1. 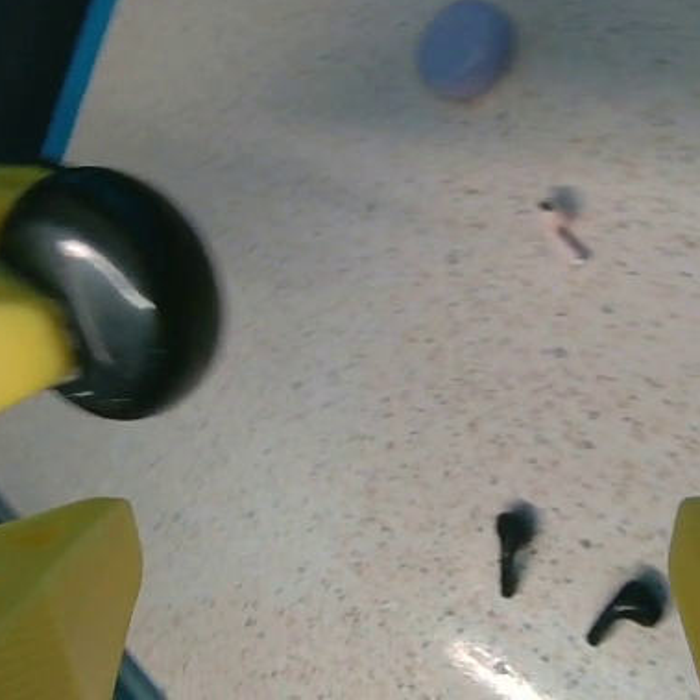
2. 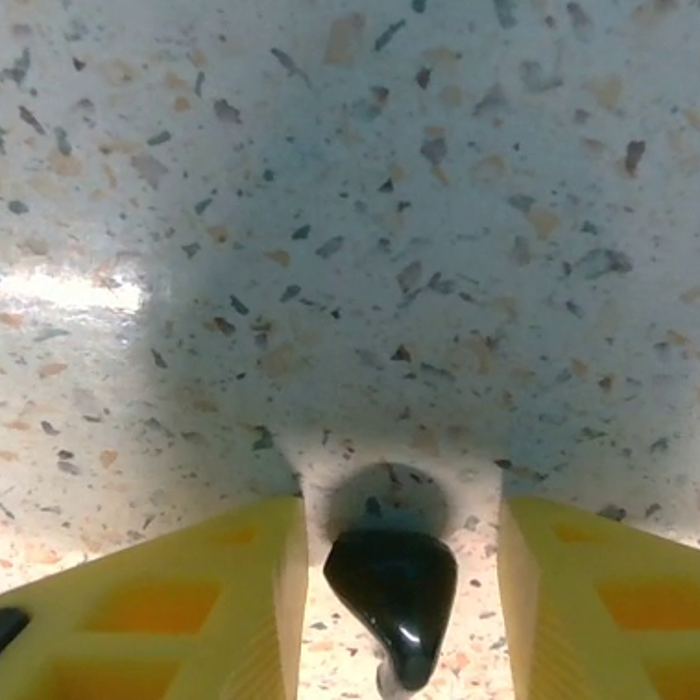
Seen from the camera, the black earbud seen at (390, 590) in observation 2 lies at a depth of 3.4 inches.
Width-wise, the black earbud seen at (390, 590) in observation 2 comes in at 0.5 inches.
